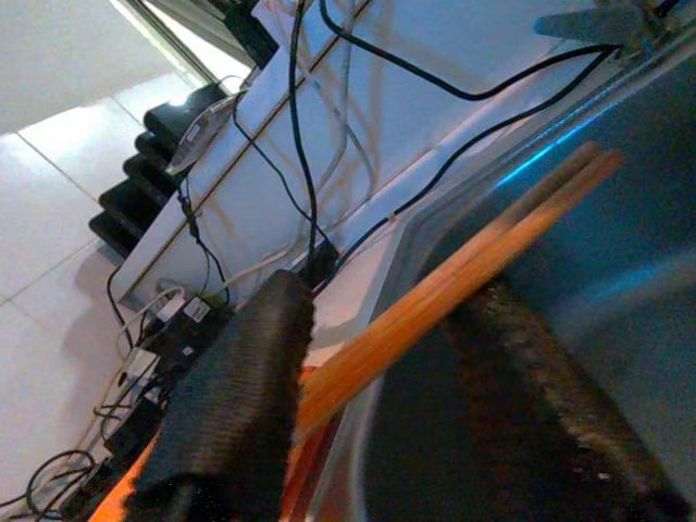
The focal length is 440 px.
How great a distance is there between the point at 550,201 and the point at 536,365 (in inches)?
1.81

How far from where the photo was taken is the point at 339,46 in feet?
1.49

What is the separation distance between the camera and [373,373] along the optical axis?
90mm

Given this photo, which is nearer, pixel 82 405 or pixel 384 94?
pixel 384 94

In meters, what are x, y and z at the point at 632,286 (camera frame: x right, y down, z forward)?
(0.258, 0.028, 0.395)

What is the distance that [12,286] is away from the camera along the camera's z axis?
2.560 feet

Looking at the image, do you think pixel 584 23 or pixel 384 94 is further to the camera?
pixel 384 94

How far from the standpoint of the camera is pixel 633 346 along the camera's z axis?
1.217 ft

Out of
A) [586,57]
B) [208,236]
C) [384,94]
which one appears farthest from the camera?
[208,236]

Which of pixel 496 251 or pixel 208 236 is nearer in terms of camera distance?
pixel 496 251

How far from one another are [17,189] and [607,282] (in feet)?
3.33

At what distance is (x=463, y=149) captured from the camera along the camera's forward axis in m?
0.48

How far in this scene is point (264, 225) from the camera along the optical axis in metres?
0.64

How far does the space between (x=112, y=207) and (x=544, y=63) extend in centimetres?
71.9

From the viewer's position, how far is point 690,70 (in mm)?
316

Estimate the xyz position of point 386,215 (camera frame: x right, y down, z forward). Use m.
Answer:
(0.049, -0.050, 0.555)

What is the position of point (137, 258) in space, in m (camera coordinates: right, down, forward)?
(-0.378, 0.005, 0.784)

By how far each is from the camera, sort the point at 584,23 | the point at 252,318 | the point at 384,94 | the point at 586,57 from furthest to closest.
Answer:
the point at 384,94 > the point at 586,57 > the point at 584,23 > the point at 252,318

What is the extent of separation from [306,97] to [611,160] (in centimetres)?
43.1

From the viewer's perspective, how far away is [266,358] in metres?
0.07

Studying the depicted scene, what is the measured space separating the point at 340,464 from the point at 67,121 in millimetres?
1065

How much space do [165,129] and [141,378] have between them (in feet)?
1.30

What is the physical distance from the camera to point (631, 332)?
38.0 cm
